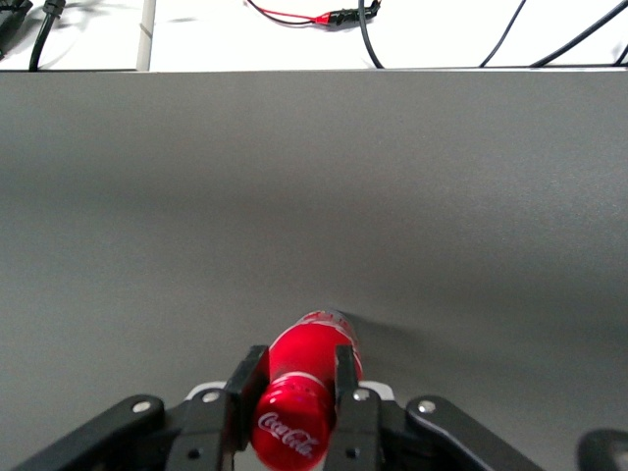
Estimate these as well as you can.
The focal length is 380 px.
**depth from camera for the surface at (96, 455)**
8.6 centimetres

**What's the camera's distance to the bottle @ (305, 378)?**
12.8 centimetres

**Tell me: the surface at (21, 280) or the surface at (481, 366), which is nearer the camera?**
The surface at (481, 366)

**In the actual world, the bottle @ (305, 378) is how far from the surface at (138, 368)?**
24.3 centimetres

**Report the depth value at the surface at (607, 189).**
28.5 centimetres

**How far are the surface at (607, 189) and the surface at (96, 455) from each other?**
34.7 centimetres

